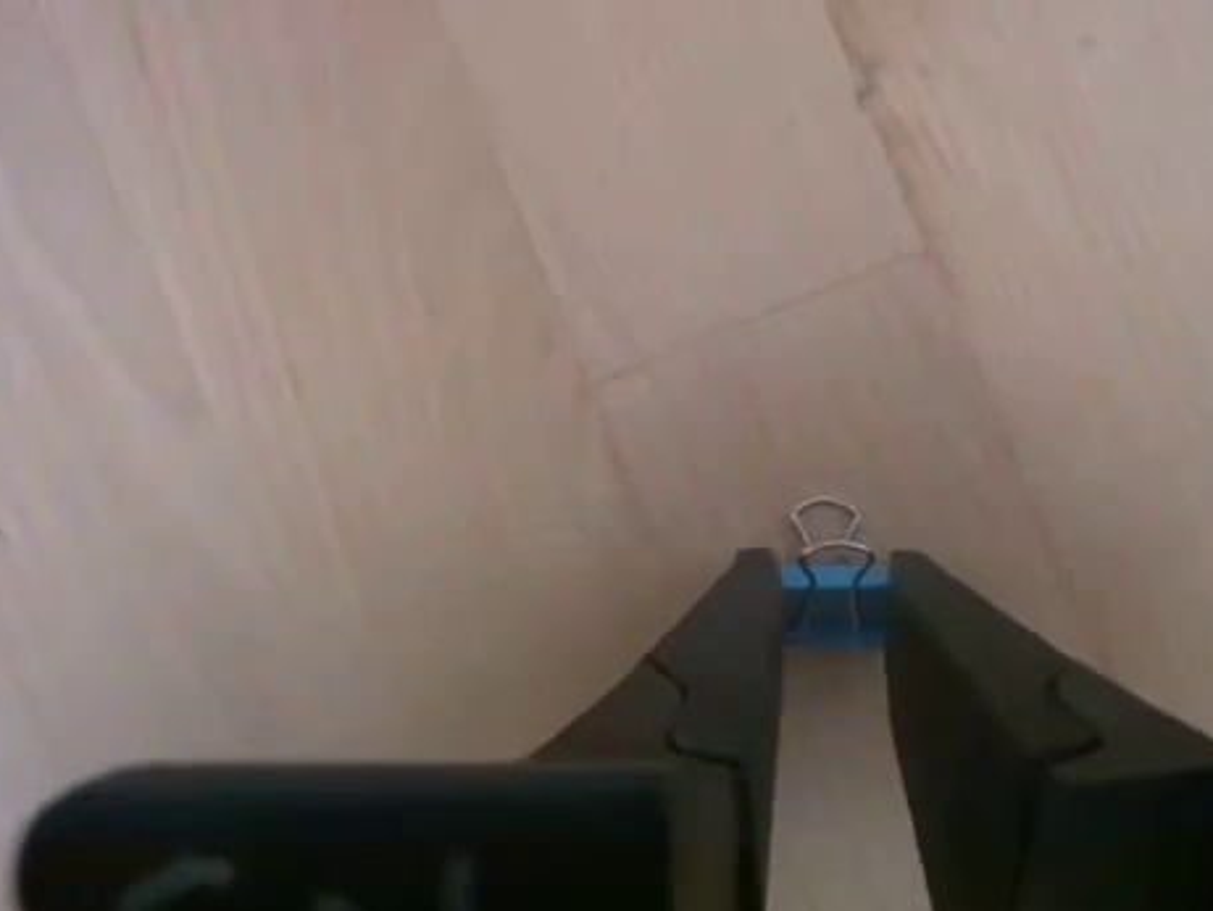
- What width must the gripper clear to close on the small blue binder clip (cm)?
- approx. 1.3 cm
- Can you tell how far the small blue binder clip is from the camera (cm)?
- approx. 10.2 cm
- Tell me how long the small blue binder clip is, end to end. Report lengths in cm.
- approx. 1.9 cm
